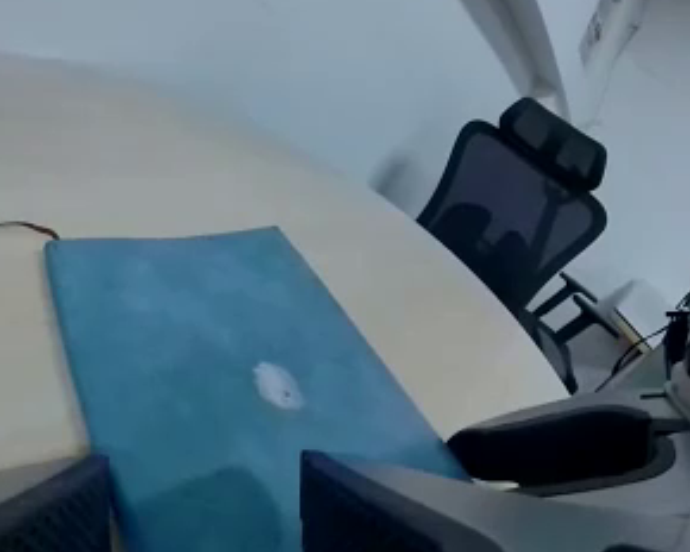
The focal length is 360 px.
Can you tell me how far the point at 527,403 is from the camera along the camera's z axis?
0.31 m

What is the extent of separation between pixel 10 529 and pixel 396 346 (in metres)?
0.24

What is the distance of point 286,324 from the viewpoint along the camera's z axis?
185 mm

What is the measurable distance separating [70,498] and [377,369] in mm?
164

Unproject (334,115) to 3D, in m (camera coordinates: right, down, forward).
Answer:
(-0.013, -0.462, 1.014)

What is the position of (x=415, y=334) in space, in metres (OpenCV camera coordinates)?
(0.055, 0.044, 0.288)

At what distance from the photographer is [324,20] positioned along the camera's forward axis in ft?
2.55

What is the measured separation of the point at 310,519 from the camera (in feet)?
0.29

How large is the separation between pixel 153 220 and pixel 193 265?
0.210 feet

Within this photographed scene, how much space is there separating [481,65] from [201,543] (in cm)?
169.8

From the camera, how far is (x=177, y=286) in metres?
0.16

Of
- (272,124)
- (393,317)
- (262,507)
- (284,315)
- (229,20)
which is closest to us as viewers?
(262,507)

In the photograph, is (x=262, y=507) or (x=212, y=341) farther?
(x=212, y=341)

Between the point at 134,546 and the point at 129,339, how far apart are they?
3.08 inches

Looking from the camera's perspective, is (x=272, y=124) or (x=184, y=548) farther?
(x=272, y=124)

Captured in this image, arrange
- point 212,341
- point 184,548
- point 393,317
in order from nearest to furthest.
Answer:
point 184,548
point 212,341
point 393,317

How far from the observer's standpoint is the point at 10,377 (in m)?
0.09

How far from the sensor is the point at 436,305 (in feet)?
1.19

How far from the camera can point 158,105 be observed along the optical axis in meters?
0.44

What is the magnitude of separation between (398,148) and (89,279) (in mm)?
1356

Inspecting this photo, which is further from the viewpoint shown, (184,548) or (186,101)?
(186,101)

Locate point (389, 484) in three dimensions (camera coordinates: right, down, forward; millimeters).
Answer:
(11, 43, 72)

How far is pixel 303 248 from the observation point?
0.30 m
